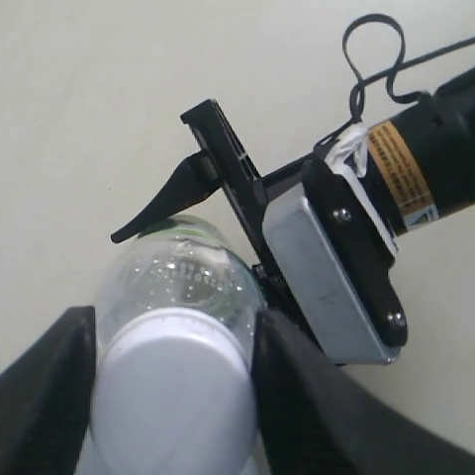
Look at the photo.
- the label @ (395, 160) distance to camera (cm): 23.7
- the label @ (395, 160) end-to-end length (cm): 5.5
